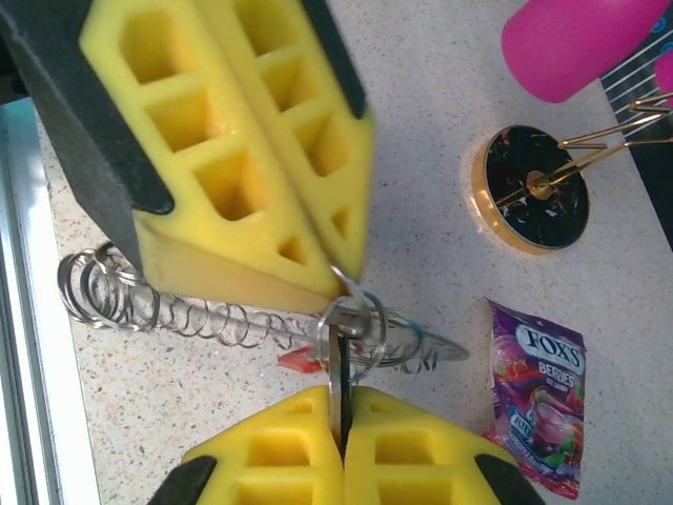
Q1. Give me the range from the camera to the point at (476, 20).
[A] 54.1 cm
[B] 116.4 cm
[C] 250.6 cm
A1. A

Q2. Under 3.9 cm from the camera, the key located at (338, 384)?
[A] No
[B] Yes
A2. A

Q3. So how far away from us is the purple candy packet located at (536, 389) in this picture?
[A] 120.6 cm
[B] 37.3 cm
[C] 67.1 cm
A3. B

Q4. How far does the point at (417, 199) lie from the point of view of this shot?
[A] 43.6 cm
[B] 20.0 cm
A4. A

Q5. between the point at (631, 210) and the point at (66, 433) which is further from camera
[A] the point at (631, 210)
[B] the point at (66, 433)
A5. A

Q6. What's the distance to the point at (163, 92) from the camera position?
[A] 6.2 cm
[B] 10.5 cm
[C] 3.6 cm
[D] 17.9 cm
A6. A

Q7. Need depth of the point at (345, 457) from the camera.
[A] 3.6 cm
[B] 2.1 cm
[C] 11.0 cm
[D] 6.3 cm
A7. D

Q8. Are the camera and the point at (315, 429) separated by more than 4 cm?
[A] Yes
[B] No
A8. A

